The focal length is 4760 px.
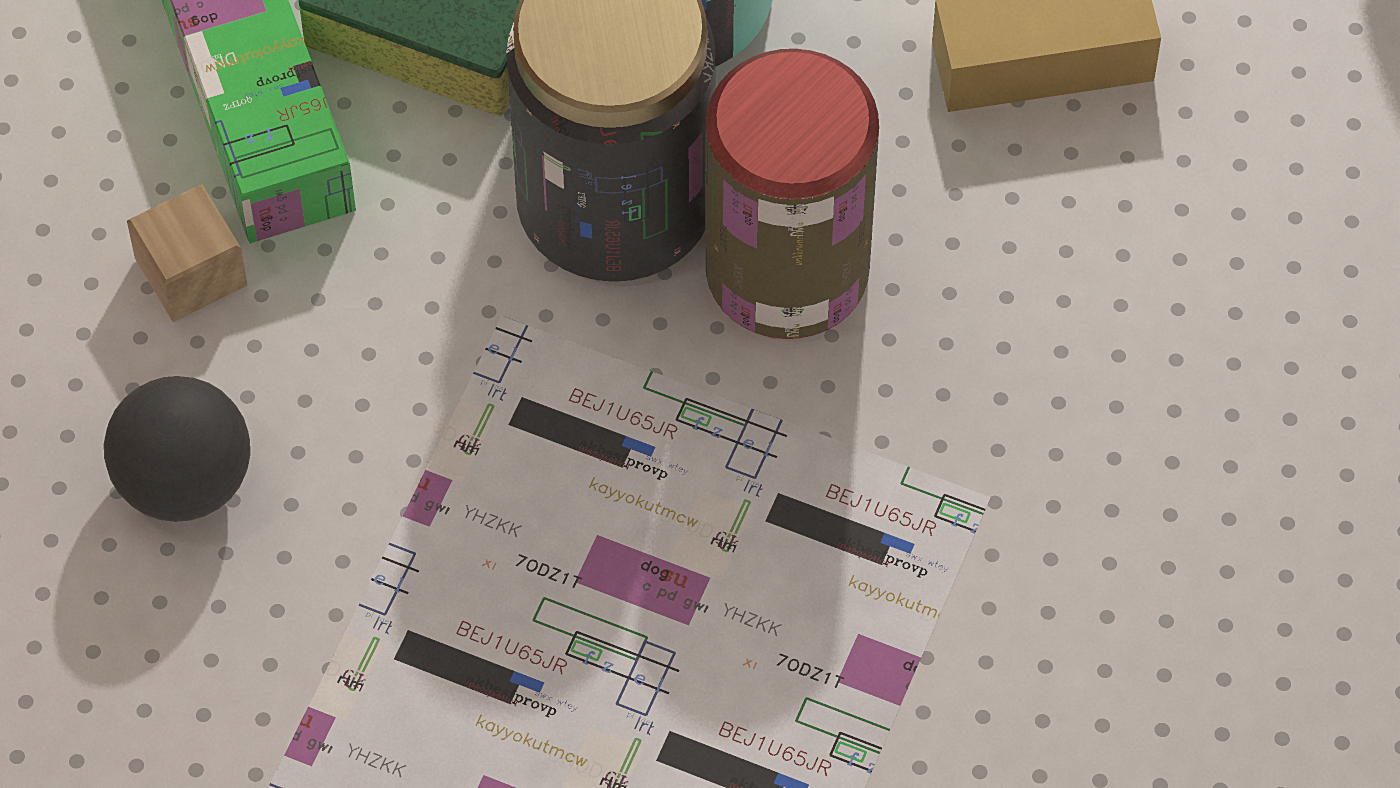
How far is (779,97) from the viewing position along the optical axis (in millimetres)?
1814

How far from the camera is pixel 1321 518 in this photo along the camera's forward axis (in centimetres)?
186.8

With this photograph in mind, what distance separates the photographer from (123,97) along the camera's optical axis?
1.955 metres

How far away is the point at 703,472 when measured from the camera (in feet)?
6.157

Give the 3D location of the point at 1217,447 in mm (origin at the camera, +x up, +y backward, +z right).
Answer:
(-21, -1882, 205)

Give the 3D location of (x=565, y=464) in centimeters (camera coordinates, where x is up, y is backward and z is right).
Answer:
(-2.8, -187.8, -5.3)

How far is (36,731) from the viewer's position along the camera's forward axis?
182.6cm

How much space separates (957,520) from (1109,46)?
210mm

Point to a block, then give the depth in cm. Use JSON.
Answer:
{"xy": [1041, 48], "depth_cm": 192.7}

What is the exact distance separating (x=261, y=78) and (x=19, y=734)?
0.285m

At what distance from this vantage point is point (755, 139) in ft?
5.923

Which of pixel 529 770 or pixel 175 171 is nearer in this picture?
pixel 529 770

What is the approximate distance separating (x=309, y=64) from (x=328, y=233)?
69 mm

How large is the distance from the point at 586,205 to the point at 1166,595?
0.893 ft

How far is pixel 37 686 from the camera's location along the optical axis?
6.019 feet

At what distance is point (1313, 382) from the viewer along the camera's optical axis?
6.219 ft

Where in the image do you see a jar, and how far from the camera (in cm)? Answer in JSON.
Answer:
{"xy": [611, 131], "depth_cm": 181.1}

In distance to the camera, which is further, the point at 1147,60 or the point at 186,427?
the point at 1147,60
